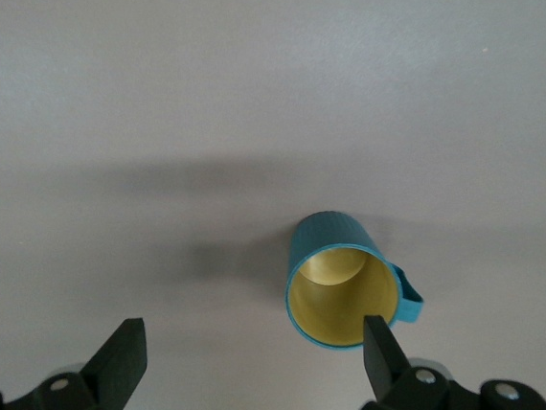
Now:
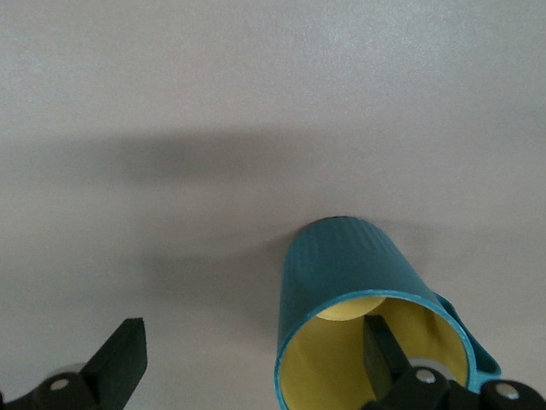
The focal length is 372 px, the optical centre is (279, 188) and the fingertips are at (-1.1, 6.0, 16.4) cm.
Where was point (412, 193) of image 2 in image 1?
[377, 196]
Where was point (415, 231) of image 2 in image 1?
[380, 222]
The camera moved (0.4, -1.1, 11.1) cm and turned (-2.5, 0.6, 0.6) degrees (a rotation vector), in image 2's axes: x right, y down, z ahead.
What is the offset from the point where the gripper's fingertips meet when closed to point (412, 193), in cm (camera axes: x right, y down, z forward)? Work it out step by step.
Match in image 1: (377, 196)
Lens distortion: small
Without the rotation = (377, 196) rotated by (2.5, -0.6, -0.6) degrees = (373, 179)
Disparity in x = 373 - 412 = -39 px
Pixels from centre = 373 - 279 = 94 px
Depth = (focal length * move right - pixels from centre * move ahead) / disparity = (372 * 0.4 - 94 * 11.1) / (-39) = (148.8 - 1043.4) / (-39) = -894.6 / (-39) = 22.9 cm
Right of the camera = (x - centre x) * depth / focal length = (412 - 279) * 22.9 / 372 = 8.2 cm
Down from the camera = (y - centre y) * depth / focal length = (193 - 188) * 22.9 / 372 = 0.3 cm
Offset = (right, down, depth) - fingertips = (8.2, 0.3, 22.9) - (-1.1, 6.0, 16.4) = (9.3, -5.7, 6.5) cm
Would the fingertips close on that exact spot? no
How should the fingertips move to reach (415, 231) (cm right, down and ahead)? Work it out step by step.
Match in image 1: (380, 222)
Lens distortion: small
Without the rotation = (380, 222) rotated by (2.5, -0.6, -0.6) degrees = (376, 205)
Disparity in x = 376 - 415 = -39 px
Pixels from centre = 376 - 279 = 97 px
Depth = (focal length * move right - pixels from centre * move ahead) / disparity = (372 * 0.4 - 97 * 11.1) / (-39) = (148.8 - 1076.7) / (-39) = -927.9 / (-39) = 23.8 cm
Right of the camera = (x - centre x) * depth / focal length = (415 - 279) * 23.8 / 372 = 8.7 cm
Down from the camera = (y - centre y) * depth / focal length = (231 - 188) * 23.8 / 372 = 2.8 cm
Offset = (right, down, depth) - fingertips = (8.7, 2.8, 23.8) - (-1.1, 6.0, 16.4) = (9.8, -3.2, 7.4) cm
Would the fingertips close on that exact spot? no
